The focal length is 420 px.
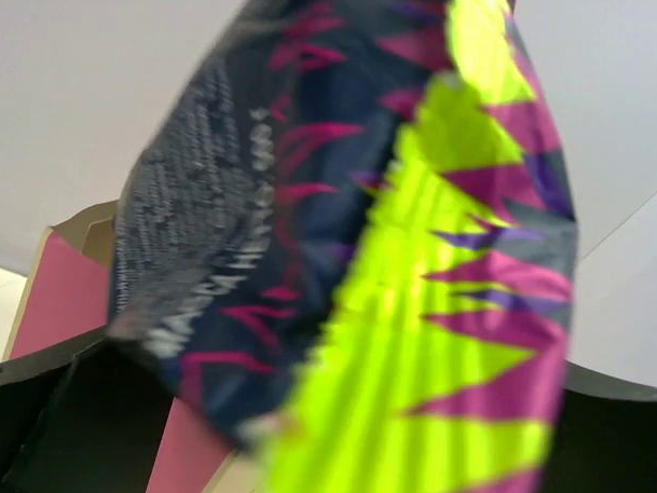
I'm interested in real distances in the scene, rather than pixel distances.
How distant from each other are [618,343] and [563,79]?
29.8 centimetres

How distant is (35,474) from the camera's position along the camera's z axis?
6.9 centimetres

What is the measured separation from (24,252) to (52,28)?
0.749 feet

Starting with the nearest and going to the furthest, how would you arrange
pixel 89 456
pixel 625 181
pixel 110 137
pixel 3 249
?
pixel 89 456, pixel 110 137, pixel 3 249, pixel 625 181

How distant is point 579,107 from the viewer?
0.458m

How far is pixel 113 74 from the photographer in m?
0.367

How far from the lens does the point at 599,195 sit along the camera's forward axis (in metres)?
0.521

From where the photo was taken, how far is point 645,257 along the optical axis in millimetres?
491

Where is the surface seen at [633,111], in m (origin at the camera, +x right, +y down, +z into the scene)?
(0.339, -0.150, 0.470)

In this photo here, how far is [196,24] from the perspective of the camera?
1.176ft

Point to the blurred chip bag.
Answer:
(303,149)

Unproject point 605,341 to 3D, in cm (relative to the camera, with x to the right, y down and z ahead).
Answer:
(32.2, 11.0, 48.7)

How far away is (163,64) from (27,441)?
14.64 inches

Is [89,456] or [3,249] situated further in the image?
[3,249]

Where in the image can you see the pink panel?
[58, 296]

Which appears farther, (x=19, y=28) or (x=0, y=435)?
(x=19, y=28)

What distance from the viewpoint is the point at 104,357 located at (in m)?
0.089

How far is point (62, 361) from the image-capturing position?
0.081 m

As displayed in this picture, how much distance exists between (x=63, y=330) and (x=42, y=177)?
0.306 m
